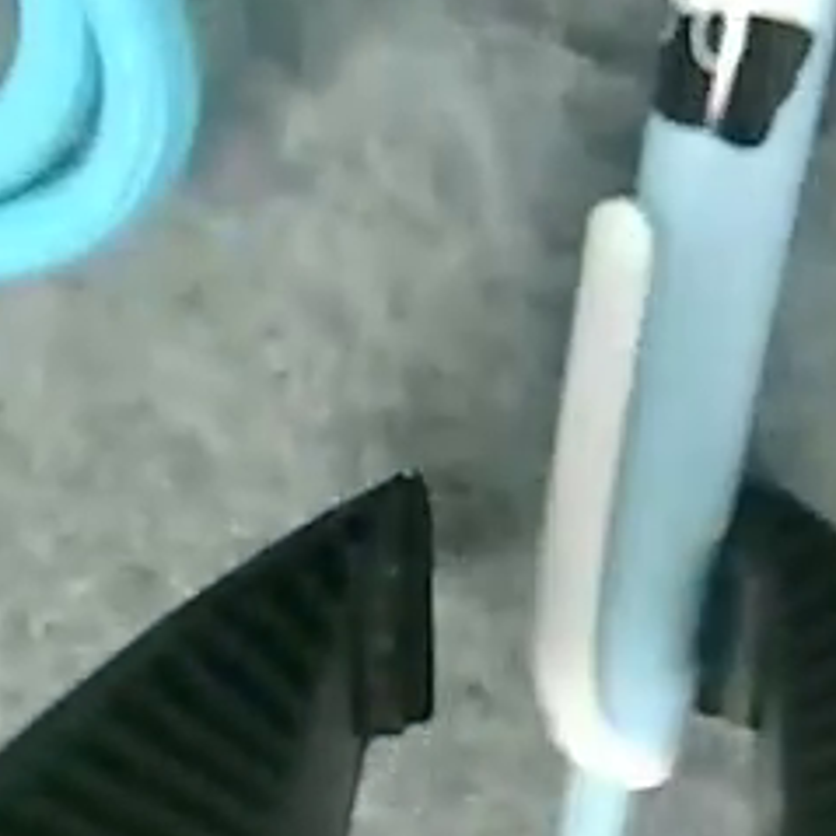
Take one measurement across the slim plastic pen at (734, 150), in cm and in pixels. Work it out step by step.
Physical size ≈ 1.1 cm
Edges: (644, 131), (805, 165)
Apparent size = √((805 − 644)² + (165 − 131)²) = 165 px
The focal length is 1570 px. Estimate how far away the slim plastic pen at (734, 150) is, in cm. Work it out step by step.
Depth = focal length × physical size / apparent size = 1570 × 1.1 / 165 = 10.5 cm
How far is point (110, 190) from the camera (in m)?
0.104
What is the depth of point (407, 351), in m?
0.120
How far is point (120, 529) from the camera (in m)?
0.127
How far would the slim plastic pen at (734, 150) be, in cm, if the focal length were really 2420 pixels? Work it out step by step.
Depth = focal length × physical size / apparent size = 2420 × 1.1 / 165 = 16.1 cm
